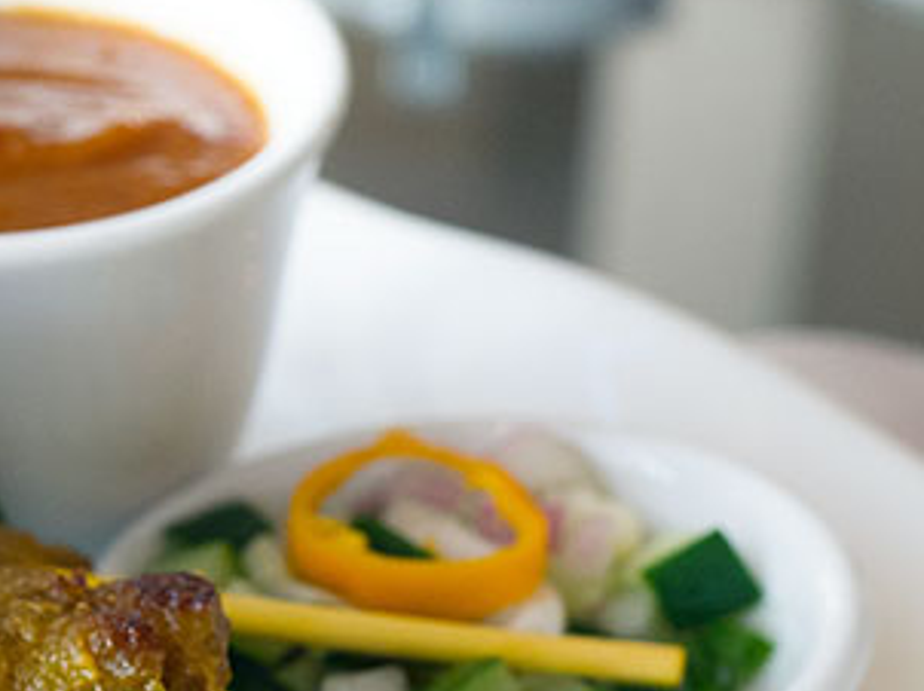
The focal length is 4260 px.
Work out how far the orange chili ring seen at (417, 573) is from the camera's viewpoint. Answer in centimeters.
42
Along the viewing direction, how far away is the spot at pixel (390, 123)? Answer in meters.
0.59
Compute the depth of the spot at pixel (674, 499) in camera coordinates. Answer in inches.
17
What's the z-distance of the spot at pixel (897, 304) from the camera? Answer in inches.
22
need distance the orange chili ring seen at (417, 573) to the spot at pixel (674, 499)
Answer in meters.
0.04
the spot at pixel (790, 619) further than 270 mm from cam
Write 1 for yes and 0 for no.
1
